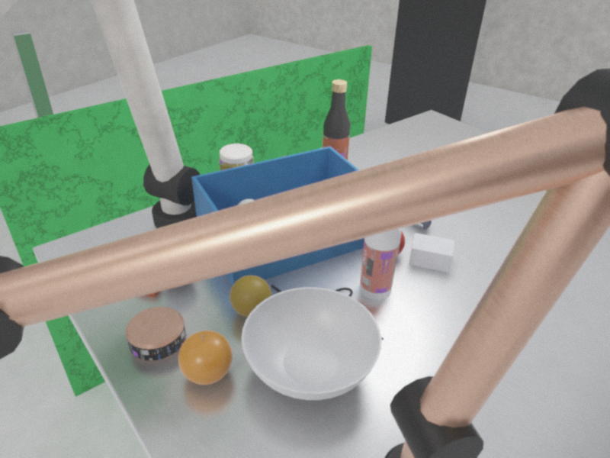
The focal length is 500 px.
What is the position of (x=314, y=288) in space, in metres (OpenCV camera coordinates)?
(0.015, 0.093, 0.777)

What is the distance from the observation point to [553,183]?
0.351m

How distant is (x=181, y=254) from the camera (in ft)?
1.285

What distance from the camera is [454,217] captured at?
1.061 m

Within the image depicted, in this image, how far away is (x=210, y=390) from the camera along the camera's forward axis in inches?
27.37

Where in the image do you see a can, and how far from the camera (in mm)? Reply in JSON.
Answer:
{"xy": [155, 333], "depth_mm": 731}

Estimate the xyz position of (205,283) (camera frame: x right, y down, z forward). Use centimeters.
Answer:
(-17.4, 9.5, 87.4)

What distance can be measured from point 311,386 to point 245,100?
96.6 cm

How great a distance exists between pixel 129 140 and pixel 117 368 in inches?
28.37

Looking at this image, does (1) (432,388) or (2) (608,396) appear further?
(2) (608,396)

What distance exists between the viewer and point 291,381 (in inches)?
27.74

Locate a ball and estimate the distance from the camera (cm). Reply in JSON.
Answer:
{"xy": [248, 294], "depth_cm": 77.0}

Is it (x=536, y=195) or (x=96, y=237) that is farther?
(x=536, y=195)

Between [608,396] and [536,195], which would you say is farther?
[536,195]

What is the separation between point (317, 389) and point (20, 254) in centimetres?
91.7

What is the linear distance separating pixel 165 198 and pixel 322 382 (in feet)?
1.563

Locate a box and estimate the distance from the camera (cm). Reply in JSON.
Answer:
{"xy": [431, 253], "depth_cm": 89.8}

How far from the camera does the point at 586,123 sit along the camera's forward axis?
0.337 metres

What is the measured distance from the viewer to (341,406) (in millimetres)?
679

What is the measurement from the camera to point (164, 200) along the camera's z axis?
38.22 inches

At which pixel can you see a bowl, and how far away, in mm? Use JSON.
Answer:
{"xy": [311, 343], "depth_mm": 764}
